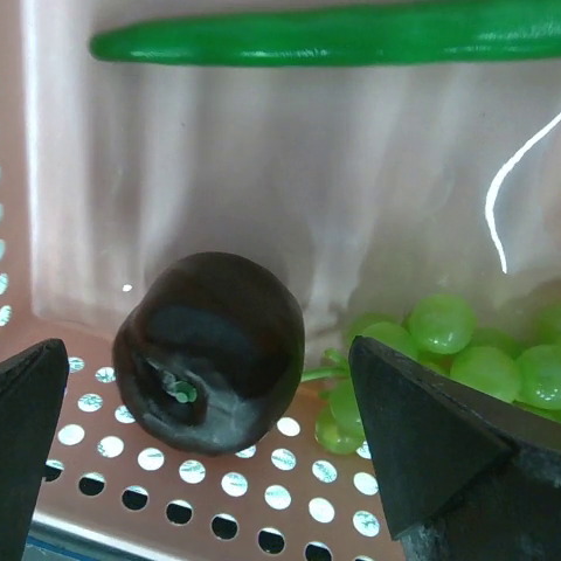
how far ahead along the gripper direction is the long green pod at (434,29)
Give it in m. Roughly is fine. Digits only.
0.05

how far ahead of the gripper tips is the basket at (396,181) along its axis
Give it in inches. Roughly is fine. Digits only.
2

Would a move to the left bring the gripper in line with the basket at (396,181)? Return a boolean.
false

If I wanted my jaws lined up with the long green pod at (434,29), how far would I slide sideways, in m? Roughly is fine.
right: 0.06

